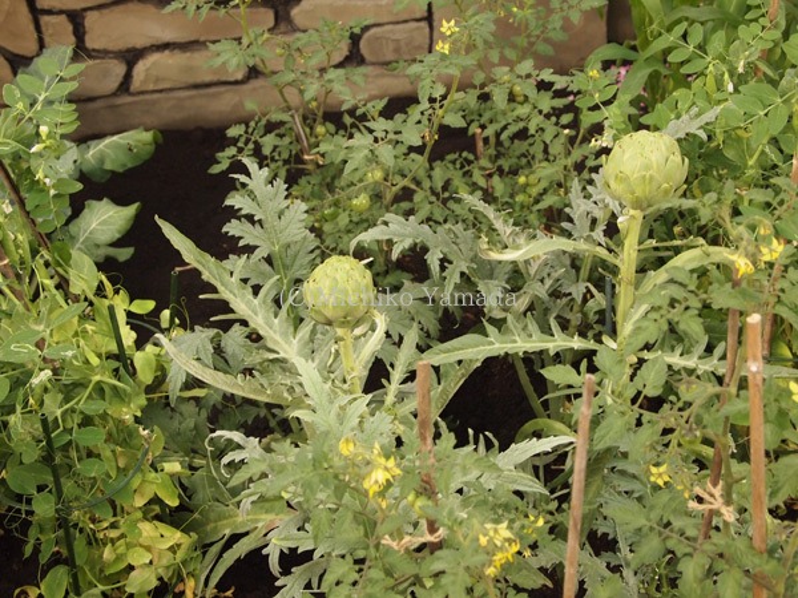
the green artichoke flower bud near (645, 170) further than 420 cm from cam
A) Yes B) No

B)

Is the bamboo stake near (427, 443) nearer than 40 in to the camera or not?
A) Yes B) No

B)

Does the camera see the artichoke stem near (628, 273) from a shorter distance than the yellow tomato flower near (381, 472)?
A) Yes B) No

B)

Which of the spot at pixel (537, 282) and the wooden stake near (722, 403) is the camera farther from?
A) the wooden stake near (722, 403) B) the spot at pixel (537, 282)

B)

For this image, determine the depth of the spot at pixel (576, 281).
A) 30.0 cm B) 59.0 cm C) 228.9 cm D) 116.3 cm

C)

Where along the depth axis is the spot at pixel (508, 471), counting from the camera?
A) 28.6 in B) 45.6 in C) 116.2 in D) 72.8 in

D)

